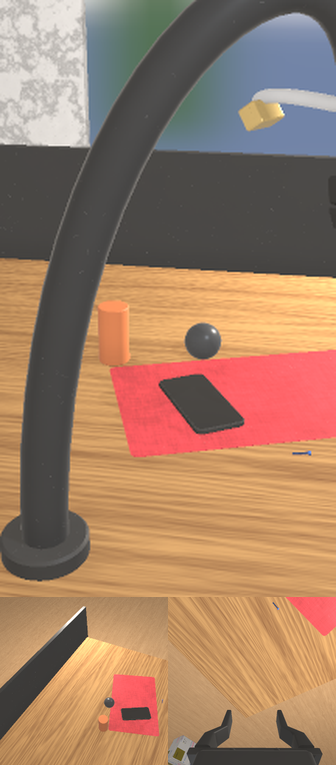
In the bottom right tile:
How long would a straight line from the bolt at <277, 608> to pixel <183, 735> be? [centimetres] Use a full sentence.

Going straight from the bolt at <277, 608> to pixel <183, 735> covers 190.6 cm.

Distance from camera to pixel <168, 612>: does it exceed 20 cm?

yes

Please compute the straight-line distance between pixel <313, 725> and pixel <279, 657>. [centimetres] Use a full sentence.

The direct distance between pixel <313, 725> and pixel <279, 657> works out to 151.3 cm.

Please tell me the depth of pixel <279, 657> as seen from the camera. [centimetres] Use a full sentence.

The distance from the camera to pixel <279, 657> is 43.4 cm.

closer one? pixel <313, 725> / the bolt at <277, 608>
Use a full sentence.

Between the bolt at <277, 608> and pixel <313, 725>, the nearer to the camera turns out to be the bolt at <277, 608>.

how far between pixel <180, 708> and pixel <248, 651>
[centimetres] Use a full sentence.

The distance separating pixel <180, 708> and pixel <248, 651> is roughly 135.9 cm.

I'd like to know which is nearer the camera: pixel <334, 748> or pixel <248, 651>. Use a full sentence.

In this photo, of pixel <334, 748> and pixel <248, 651>, the one closer to the camera is pixel <248, 651>.

